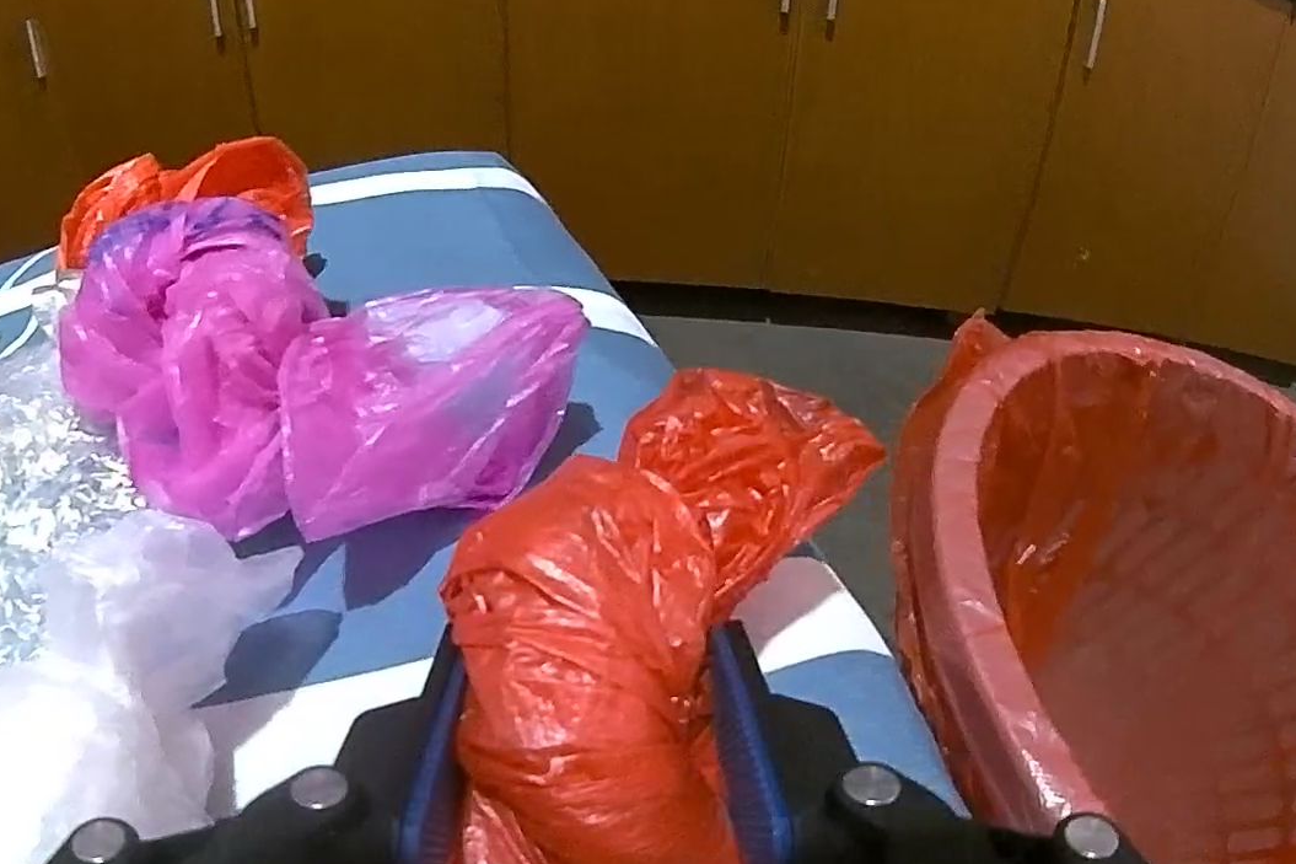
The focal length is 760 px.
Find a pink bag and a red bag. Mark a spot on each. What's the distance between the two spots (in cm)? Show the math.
Pink bag: at (426, 400), depth: about 16.3 cm
Red bag: at (263, 172), depth: about 20.5 cm
Offset in the image plane: about 10.0 cm
Depth offset = 20.5 - 16.3 = 4.2 cm
Total distance = sqrt(offset in the image plane^2 + depth offset^2) = sqrt(10.0^2 + 4.2^2) = 10.8 cm
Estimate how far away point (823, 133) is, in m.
0.91
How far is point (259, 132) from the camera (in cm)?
95.1
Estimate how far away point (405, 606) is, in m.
0.17
